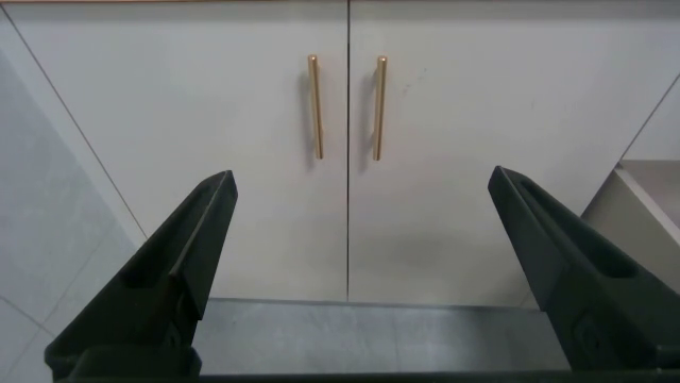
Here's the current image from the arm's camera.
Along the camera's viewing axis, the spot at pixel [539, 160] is 452 mm out.
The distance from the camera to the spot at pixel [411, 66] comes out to 369 mm.
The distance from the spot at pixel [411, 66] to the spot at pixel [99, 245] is 566 mm.
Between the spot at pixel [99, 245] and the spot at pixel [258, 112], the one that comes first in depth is the spot at pixel [258, 112].
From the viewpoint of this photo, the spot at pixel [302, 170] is 496 mm away.
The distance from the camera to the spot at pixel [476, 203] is 508 mm.
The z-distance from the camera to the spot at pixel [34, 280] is 465 mm.
